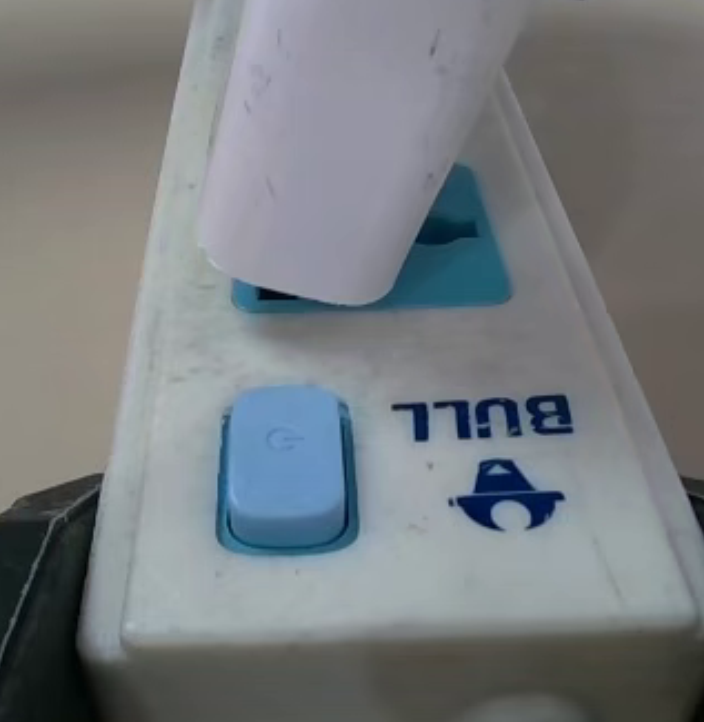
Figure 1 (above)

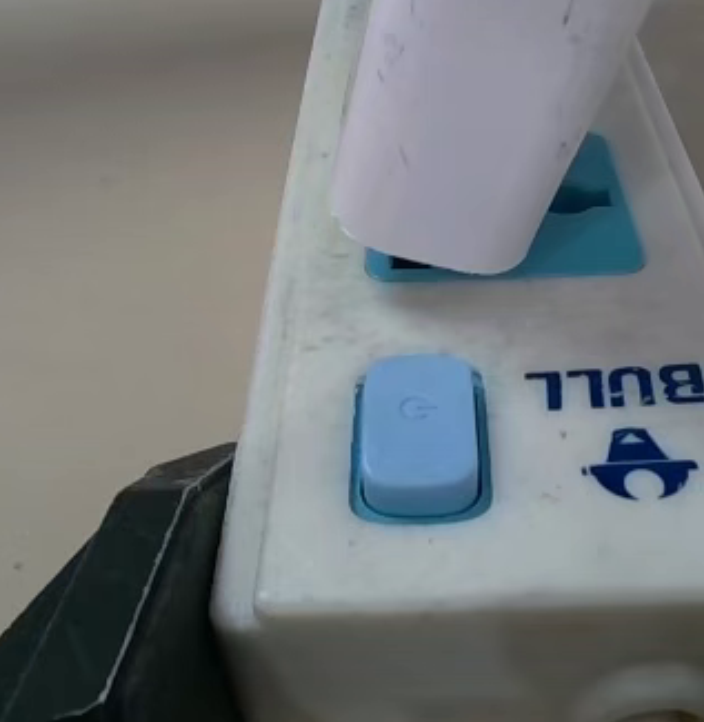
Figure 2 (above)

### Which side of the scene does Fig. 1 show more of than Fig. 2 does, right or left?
right

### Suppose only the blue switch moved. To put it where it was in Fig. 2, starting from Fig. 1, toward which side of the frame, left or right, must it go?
right

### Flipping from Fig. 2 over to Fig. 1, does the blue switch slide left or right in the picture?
left

